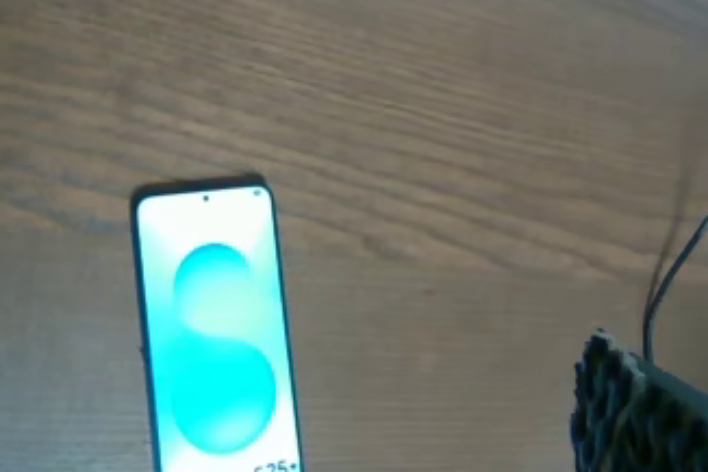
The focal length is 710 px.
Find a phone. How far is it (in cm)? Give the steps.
Location: (213, 314)
Opposite edges: (145, 356), (288, 341)
Apparent span = √((288 - 145)² + (356 - 341)²) = 144 px
Physical span ≈ 7.4 cm
Depth = focal length · physical span / apparent span = 710 · 7.4 / 144 = 36.5 cm
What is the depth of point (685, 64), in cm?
54.1
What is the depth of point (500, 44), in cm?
46.4
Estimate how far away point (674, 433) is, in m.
0.078
